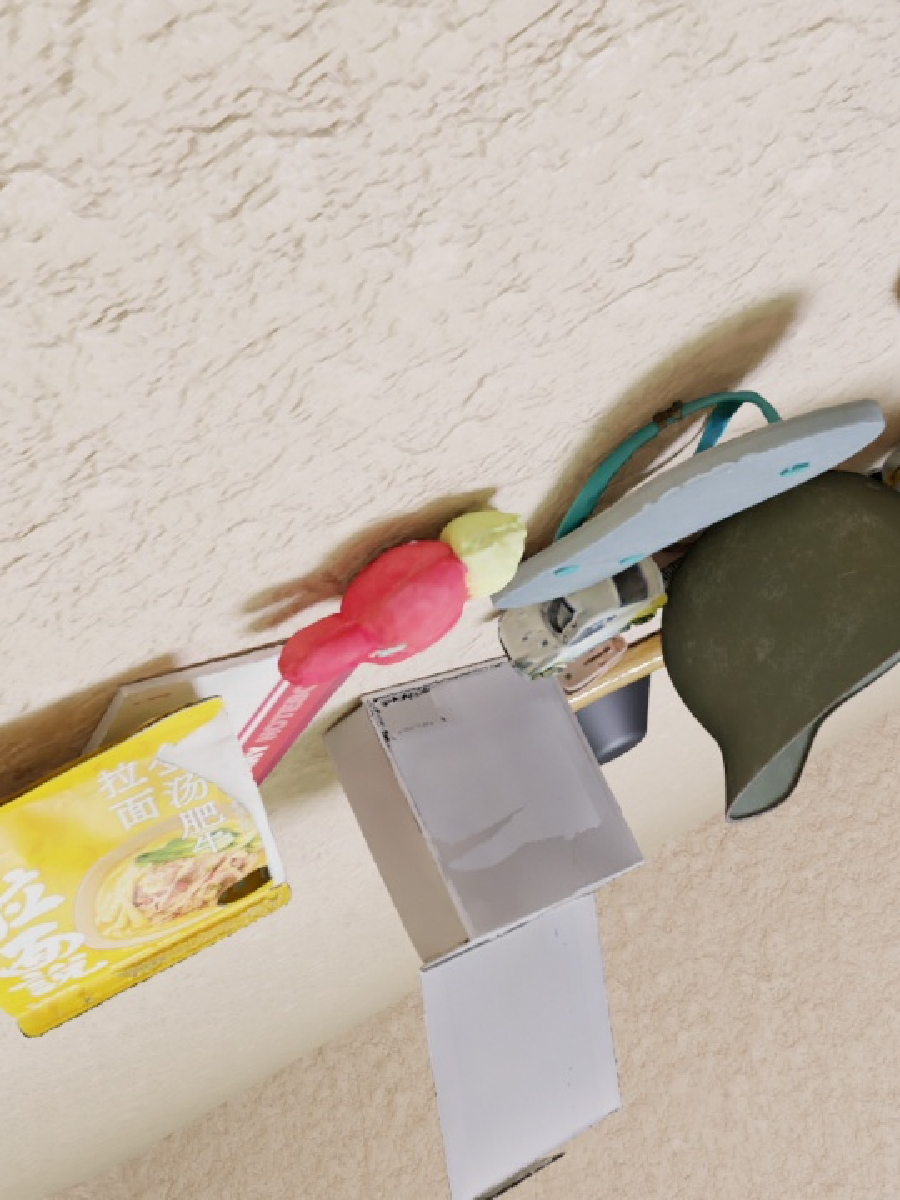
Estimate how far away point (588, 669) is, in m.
1.093
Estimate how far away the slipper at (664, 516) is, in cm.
77.4
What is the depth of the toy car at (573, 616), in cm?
90.1
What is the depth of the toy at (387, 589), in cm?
72.3
